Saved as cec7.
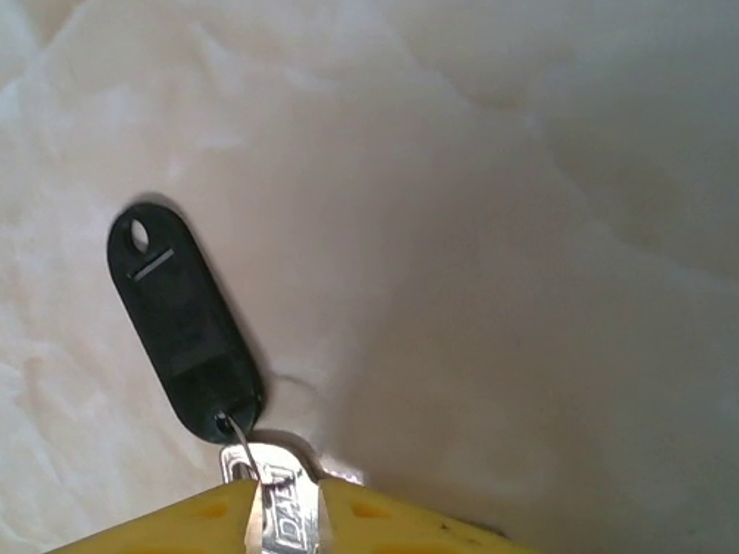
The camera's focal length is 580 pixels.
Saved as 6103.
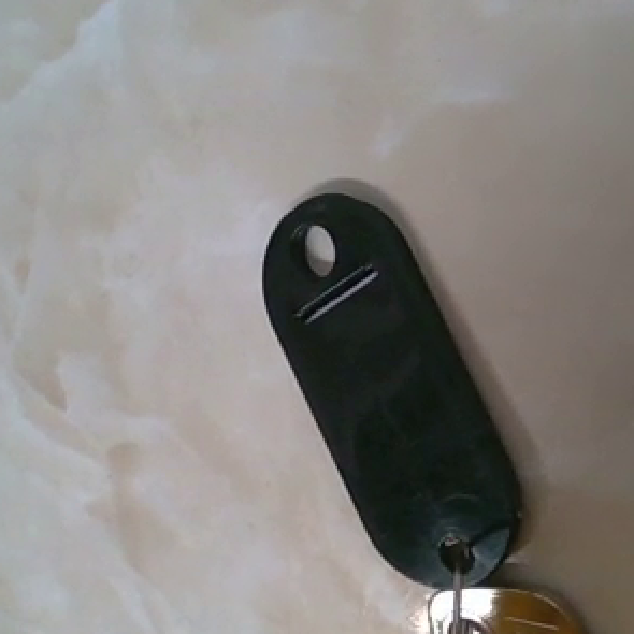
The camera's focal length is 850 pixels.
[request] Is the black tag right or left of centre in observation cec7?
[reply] left
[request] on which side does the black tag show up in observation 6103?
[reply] right
